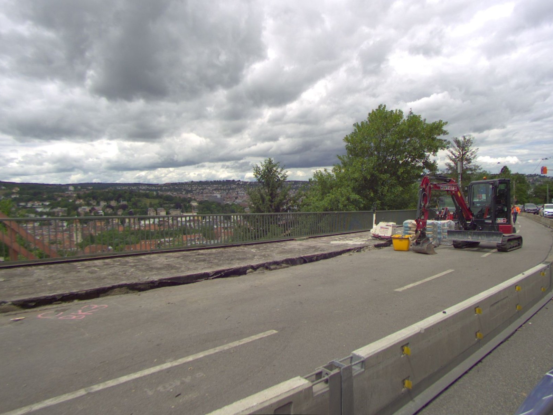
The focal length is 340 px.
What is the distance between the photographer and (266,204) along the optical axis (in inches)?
1151

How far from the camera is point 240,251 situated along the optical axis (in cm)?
1039

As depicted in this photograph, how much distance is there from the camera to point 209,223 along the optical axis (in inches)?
431

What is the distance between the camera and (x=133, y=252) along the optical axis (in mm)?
9311

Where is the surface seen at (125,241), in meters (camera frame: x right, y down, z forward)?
(-4.10, 0.90, 9.40)

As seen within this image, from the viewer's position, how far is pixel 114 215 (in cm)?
901

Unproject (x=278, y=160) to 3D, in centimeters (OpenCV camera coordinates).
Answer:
(23, -420, 3178)

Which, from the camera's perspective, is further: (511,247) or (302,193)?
(302,193)

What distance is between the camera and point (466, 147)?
3007 inches

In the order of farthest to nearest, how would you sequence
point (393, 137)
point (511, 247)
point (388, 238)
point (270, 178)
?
point (270, 178) > point (393, 137) > point (388, 238) > point (511, 247)

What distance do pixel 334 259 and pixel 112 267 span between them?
5748 mm

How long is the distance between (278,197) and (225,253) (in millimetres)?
20968

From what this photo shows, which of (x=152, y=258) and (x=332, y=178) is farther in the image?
(x=332, y=178)

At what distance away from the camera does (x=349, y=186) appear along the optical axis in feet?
80.2

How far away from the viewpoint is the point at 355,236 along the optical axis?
15.1 metres

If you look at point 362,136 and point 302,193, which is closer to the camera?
point 362,136

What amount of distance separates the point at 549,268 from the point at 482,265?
2855 mm

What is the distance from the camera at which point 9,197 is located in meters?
27.6

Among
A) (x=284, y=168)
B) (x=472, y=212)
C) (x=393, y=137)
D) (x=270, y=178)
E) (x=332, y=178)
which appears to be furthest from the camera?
(x=284, y=168)

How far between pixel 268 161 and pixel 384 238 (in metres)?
19.0

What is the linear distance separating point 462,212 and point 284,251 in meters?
6.77

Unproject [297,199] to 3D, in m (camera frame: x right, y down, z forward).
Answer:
(1.95, -0.73, 32.45)

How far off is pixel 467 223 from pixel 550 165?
46535 millimetres
